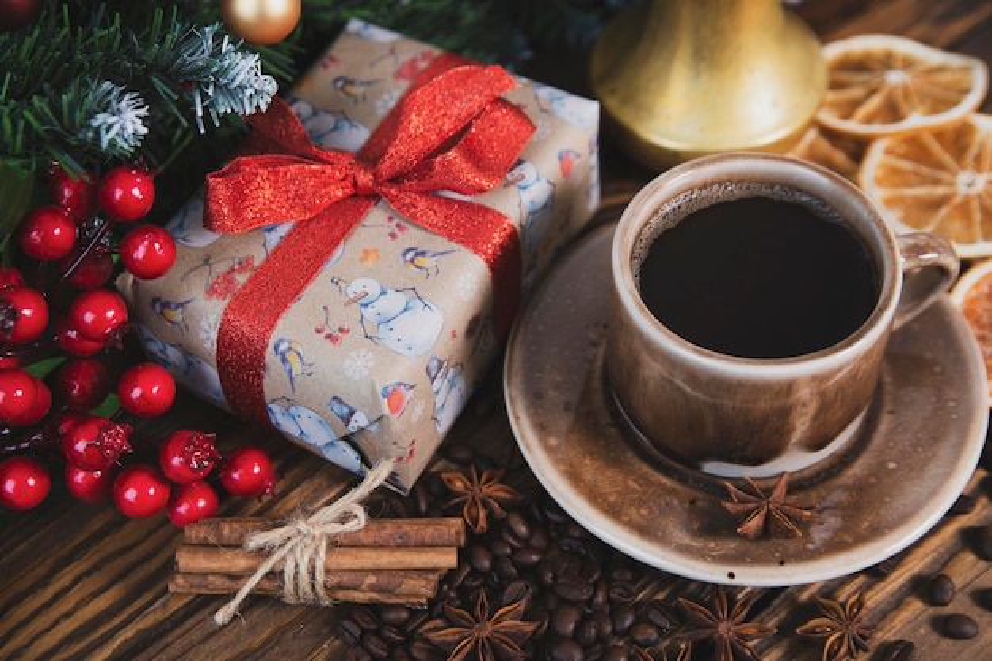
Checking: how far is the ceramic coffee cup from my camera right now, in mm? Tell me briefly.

Roughly 492 mm.

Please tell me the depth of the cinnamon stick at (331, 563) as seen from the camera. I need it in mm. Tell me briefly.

Roughly 494 mm from the viewpoint.

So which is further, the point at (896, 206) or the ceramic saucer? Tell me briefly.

The point at (896, 206).

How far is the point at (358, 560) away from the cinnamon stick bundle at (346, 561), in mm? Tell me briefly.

4 mm or so.

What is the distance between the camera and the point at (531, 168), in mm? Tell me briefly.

529 mm from the camera.

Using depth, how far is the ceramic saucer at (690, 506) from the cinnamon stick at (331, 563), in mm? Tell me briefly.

They're about 105 mm apart.

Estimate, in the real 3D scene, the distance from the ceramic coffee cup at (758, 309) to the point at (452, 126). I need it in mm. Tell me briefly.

112 mm or so.

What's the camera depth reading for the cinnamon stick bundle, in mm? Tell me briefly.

Its depth is about 495 mm.

